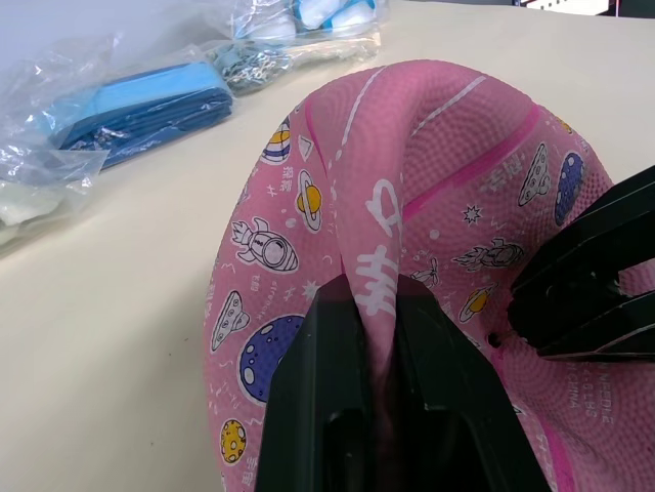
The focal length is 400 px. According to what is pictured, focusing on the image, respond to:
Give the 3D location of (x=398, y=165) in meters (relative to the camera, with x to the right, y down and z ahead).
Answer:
(0.013, -0.016, 0.077)

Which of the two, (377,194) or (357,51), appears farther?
(357,51)

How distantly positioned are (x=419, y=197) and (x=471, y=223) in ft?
0.069

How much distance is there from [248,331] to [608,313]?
97 mm

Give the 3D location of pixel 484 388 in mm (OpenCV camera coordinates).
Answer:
(23, 20, 60)

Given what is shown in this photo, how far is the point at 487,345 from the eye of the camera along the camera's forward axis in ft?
0.466

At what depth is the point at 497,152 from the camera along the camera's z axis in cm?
10.6

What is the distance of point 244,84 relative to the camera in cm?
50.5

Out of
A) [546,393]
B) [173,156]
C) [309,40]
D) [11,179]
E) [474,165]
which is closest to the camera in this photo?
[474,165]

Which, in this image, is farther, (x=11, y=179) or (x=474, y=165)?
(x=11, y=179)

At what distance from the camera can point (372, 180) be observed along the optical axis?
74 millimetres

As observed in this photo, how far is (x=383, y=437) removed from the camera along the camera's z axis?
6.5 centimetres

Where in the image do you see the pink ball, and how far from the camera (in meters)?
[450, 154], 0.101 meters

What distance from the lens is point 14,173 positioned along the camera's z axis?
33.3 cm

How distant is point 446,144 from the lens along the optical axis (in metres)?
0.099

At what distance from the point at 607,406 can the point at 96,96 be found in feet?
1.634

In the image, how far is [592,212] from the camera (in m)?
0.113
